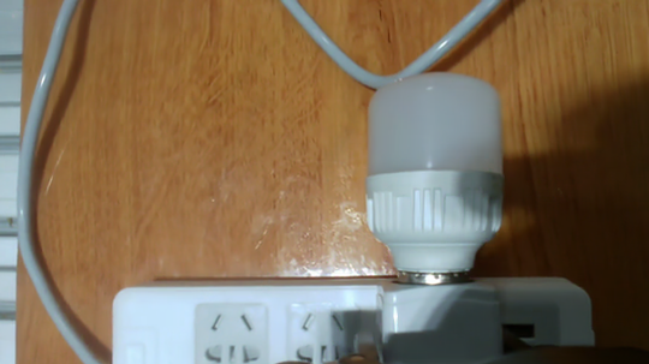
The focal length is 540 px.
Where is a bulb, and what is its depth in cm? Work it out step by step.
Pixel: (435, 180)
Endpoints: (434, 73), (434, 272)
Size in the image = 272 - 73 = 199 px
Physical size ≈ 6.5 cm
Distance = focal length × physical size / size in the image = 540 × 6.5 / 199 = 17.6 cm
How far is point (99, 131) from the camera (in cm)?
29.1
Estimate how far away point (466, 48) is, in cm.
27.2
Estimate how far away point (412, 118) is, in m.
0.18
